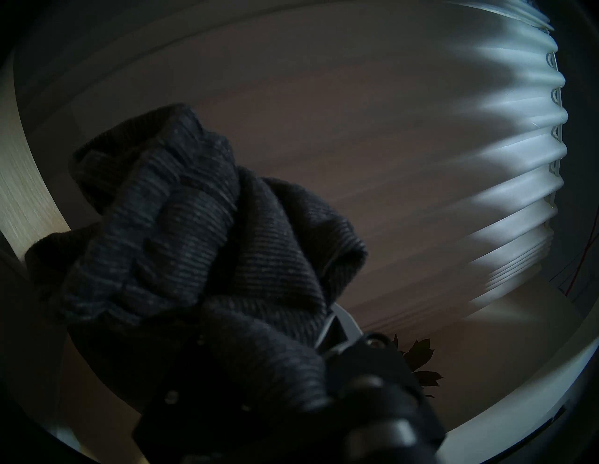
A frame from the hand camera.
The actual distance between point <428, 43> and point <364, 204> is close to 62.2 cm.
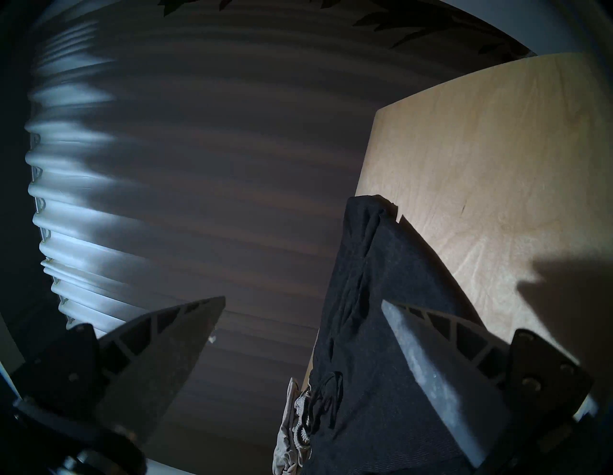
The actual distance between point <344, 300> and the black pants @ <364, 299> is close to 7.1 cm.
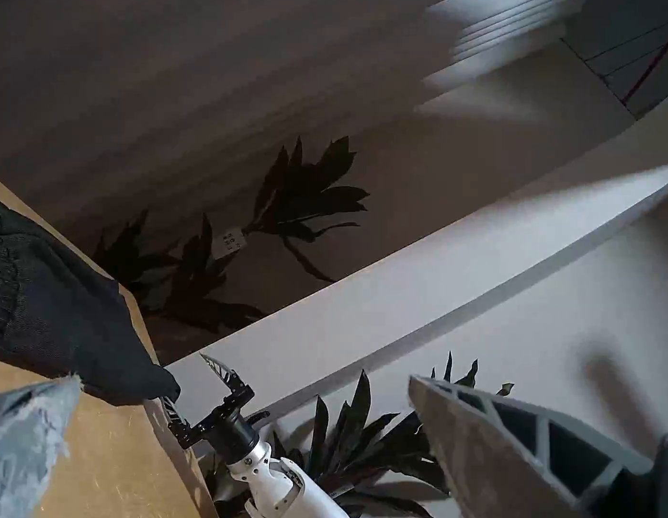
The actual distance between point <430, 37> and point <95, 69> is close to 118.1 cm.
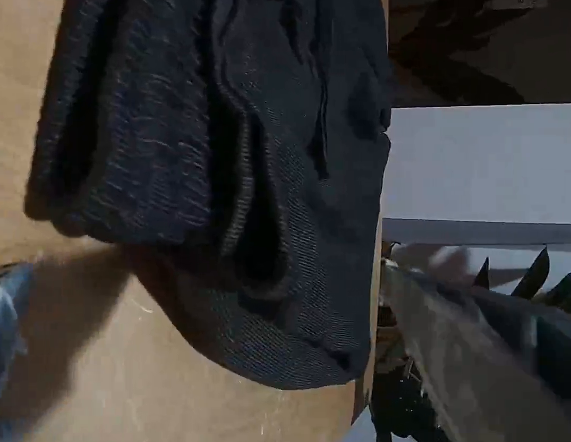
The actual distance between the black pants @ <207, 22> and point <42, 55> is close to 5.5 cm.
